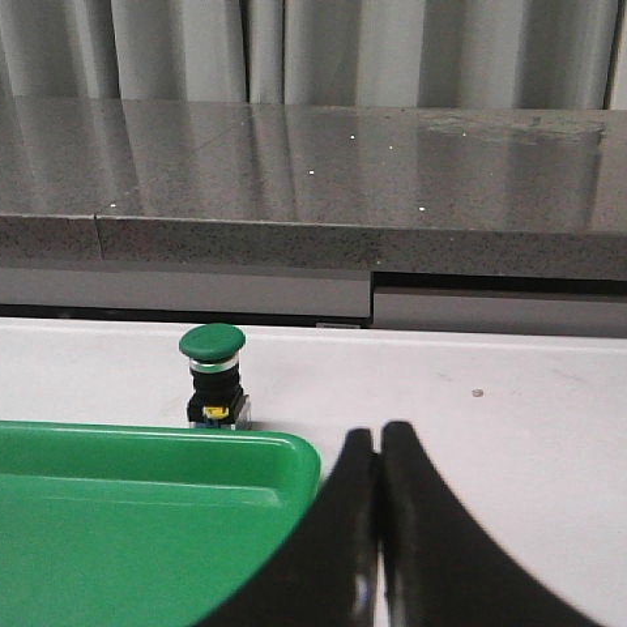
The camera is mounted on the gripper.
Prompt: Sideways move to line up with the green button, please. Round it. Tell me briefly.
Response: 10 centimetres left, roughly.

Prompt: How far in the gripper's pointing direction does the green button lie beyond the fingertips? Round it. Tell me briefly.
Response: 25 centimetres ahead.

